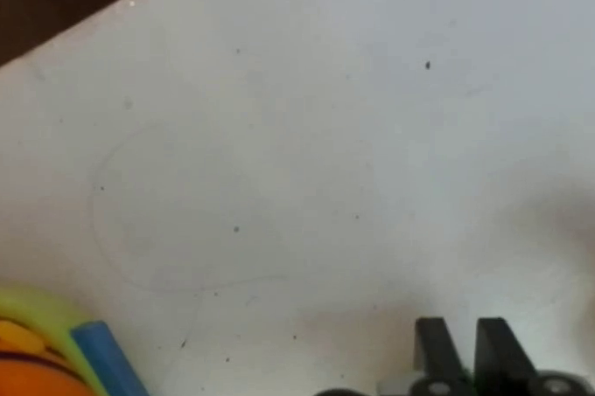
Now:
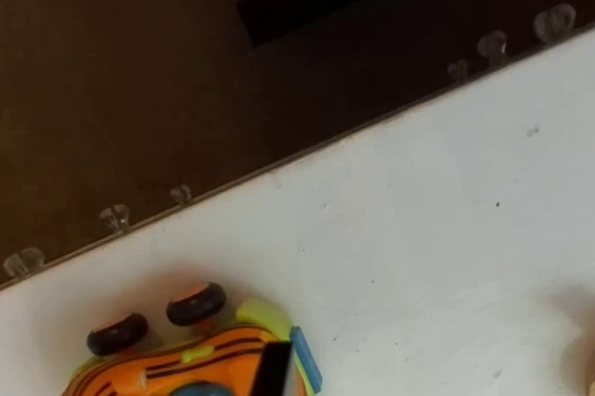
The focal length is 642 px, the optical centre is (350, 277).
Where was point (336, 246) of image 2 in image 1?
[160, 173]
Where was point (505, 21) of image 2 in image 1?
hidden
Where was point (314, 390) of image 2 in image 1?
out of view
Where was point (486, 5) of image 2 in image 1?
hidden
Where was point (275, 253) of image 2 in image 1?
[52, 199]
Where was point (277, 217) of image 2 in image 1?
[47, 133]
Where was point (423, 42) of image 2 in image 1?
hidden
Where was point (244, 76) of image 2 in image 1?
hidden
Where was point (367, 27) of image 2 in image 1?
hidden
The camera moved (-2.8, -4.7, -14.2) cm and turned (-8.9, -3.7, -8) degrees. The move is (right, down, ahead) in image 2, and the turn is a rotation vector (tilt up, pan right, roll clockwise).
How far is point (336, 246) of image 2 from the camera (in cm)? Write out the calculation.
In image 1: (160, 173)
Lens distortion: small
Without the rotation = (160, 173) rotated by (8.9, 3.7, 8) degrees = (221, 46)
Shift in y = 46 - 246 = -200 px
Pixels from centre = 46 - 277 = -231 px
Depth = (focal length * move down - pixels from centre * move ahead) / shift = (642 * (-4.7) - (-231) * (-14.2)) / (-200) = (-3017.4 - 3280.2) / (-200) = -6297.6 / (-200) = 31.5 cm
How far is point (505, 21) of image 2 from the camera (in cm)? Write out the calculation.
In image 1: hidden, so can't triangulate
Depth: about 108.5 cm
